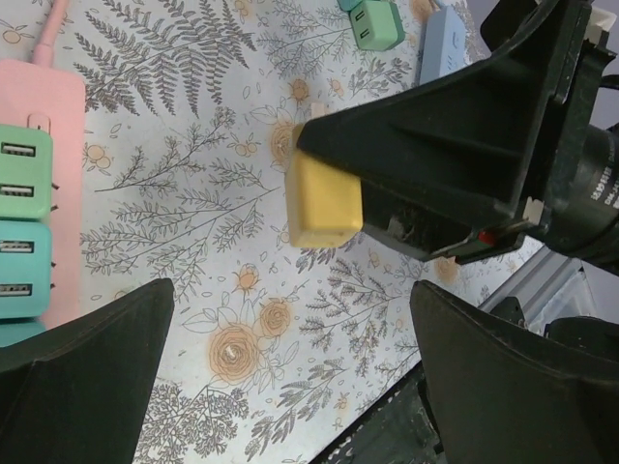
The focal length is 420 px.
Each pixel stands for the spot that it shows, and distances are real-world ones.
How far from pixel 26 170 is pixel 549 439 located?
202 mm

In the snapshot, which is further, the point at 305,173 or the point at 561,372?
the point at 305,173

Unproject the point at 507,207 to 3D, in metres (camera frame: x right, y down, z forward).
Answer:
(0.068, -0.009, 0.145)

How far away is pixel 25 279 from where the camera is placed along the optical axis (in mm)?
168

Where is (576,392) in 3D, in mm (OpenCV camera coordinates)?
(41, 24, 63)

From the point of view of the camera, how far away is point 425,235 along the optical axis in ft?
0.683

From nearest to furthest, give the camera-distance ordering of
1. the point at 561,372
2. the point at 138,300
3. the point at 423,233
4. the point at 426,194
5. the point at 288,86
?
the point at 561,372 < the point at 138,300 < the point at 426,194 < the point at 423,233 < the point at 288,86

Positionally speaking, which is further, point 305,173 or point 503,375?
point 305,173

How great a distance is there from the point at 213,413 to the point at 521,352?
0.246 meters

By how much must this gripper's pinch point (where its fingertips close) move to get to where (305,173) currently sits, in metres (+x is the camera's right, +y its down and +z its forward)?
(0.004, -0.043, 0.014)

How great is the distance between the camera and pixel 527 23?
0.166 meters

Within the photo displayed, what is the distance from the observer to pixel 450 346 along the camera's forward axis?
4.47 inches

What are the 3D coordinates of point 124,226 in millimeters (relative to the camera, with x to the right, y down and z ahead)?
(-120, -3, 265)

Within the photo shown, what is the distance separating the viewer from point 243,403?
0.970ft

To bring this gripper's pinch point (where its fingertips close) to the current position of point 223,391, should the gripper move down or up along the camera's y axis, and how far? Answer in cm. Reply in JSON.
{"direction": "down", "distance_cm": 9.1}

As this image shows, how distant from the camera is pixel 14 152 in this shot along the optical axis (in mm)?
174

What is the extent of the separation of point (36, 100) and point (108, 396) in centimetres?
19.4

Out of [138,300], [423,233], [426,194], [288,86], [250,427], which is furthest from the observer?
[288,86]

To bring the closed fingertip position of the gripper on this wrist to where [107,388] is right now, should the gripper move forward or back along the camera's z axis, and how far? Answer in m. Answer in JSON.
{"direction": "back", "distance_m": 0.051}

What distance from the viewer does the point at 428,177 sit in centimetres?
16.0

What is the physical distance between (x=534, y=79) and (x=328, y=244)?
0.339ft

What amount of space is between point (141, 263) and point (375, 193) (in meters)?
0.160

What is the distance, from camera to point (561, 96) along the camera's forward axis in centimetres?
15.8

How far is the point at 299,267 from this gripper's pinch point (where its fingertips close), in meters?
0.193

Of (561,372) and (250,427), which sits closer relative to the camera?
(561,372)

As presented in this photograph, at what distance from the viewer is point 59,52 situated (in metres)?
0.256

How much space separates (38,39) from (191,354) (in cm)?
22.2
